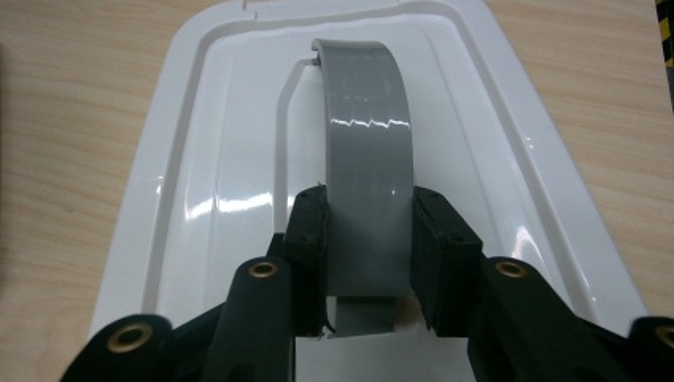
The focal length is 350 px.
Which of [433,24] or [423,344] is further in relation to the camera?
[433,24]

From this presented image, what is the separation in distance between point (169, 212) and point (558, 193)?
165 mm

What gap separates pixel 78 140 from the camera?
0.174 meters

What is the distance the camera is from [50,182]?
0.163 metres

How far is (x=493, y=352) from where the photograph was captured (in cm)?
6.5

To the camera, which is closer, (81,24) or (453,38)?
(453,38)

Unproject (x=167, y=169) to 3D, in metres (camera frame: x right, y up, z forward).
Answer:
(-0.079, 0.010, 0.161)

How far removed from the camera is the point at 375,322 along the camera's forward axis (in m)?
0.095

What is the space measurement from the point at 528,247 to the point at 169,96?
185mm

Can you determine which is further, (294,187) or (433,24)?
(433,24)

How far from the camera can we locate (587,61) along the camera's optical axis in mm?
173

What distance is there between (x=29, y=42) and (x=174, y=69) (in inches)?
4.16

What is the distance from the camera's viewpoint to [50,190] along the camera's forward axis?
161mm

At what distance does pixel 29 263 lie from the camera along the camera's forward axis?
14.5 centimetres

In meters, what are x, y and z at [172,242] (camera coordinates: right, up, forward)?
(-0.069, -0.022, 0.144)

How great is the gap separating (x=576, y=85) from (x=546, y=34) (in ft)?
0.122

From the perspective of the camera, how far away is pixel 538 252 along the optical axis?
0.431 feet

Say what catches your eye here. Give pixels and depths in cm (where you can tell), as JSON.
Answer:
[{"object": "white lid", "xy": [215, 159], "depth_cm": 16.2}, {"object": "grey arched handle", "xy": [366, 152]}]
